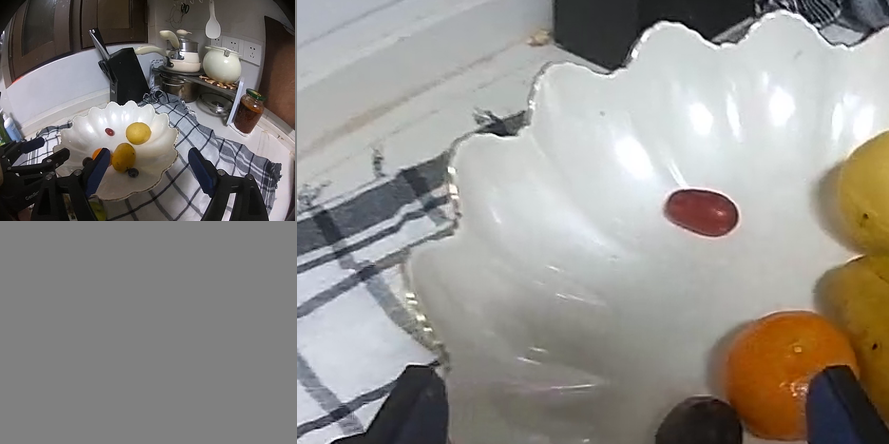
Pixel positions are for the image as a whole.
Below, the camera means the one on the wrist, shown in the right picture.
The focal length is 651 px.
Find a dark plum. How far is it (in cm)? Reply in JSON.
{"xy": [697, 435], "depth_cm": 20.1}
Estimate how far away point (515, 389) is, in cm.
20.9
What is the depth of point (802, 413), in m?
0.201
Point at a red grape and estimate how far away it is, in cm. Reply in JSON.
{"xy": [701, 211], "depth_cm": 28.9}
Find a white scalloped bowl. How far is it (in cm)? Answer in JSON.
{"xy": [592, 167], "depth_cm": 29.6}
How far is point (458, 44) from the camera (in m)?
0.428
